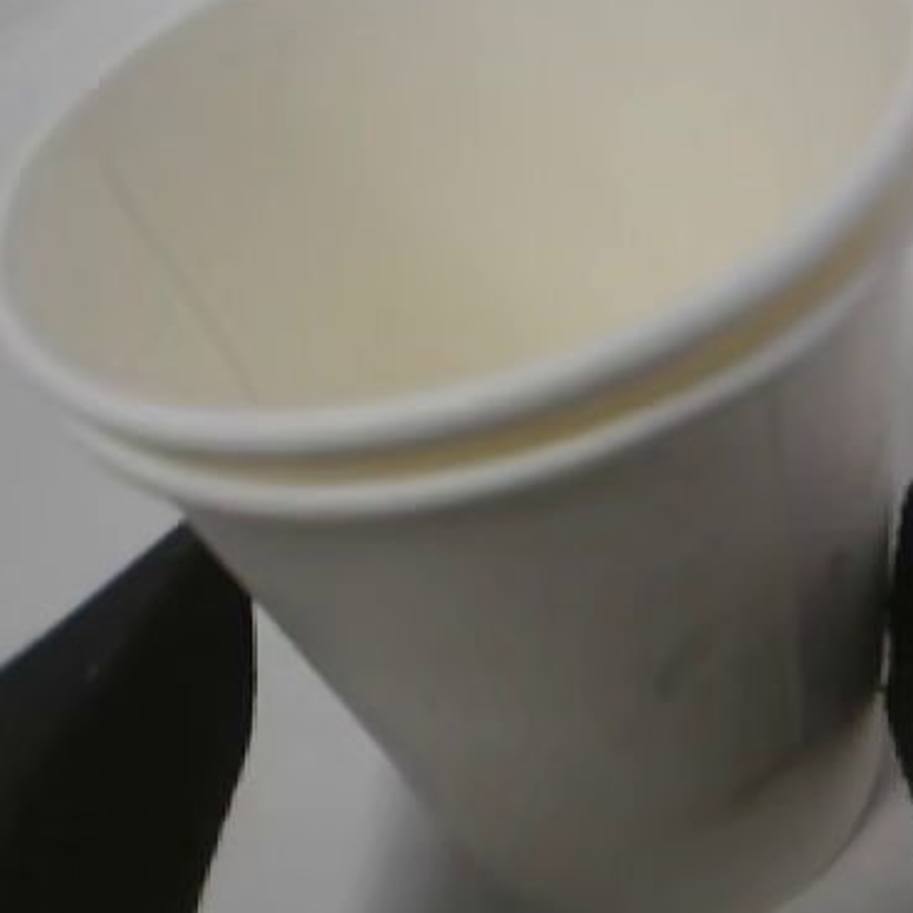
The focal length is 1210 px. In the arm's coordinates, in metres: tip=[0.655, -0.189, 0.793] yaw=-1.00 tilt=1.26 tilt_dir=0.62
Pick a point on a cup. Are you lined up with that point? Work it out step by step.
Cup: pixel (528, 342)
Where the gripper would land if lowered vertically: (614, 741)
Offset right in the image ~ -0.003 m
Offset up in the image ~ 0.029 m
Image right, in the arm's axes = (cos(yaw), sin(yaw)) = (cos(-1.00), sin(-1.00)) = (0.540, -0.841)
Image up, in the arm's axes = (-sin(yaw), cos(yaw)) = (0.841, 0.540)
Move = offset right * image right + offset up * image up = -0.003 * (0.540, -0.841) + 0.029 * (0.841, 0.540) = (0.023, 0.018) m
Goal = tip + move = (0.655, -0.189) + (0.023, 0.018) = (0.678, -0.171) m
Length of the move = sqrt(0.023**2 + 0.018**2) = 0.029 m
Lined up (within 0.02 m)? 0.029 >= 0.02, so no
